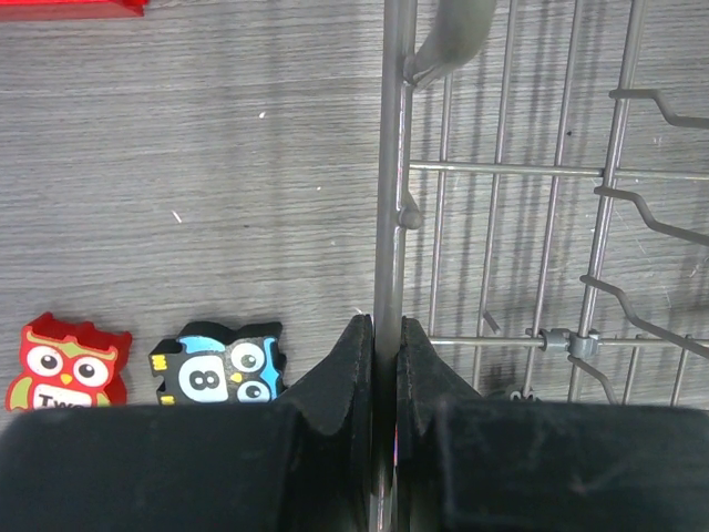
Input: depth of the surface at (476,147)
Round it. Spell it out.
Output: Twenty-five centimetres
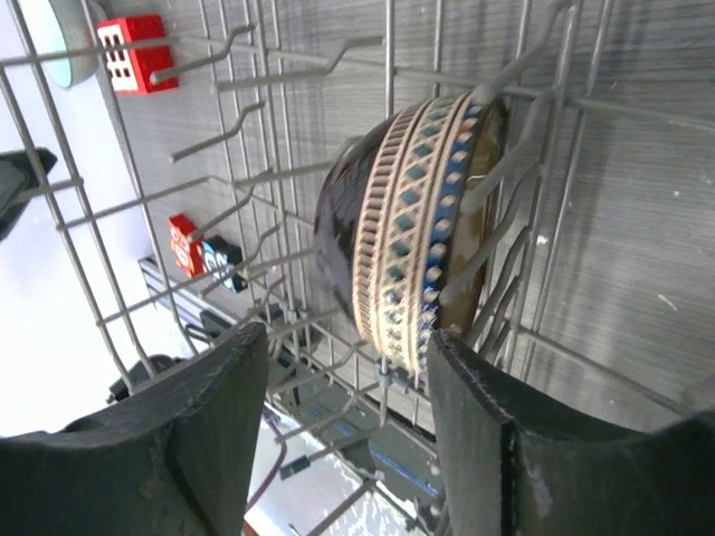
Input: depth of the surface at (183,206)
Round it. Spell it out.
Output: Fifty-six centimetres
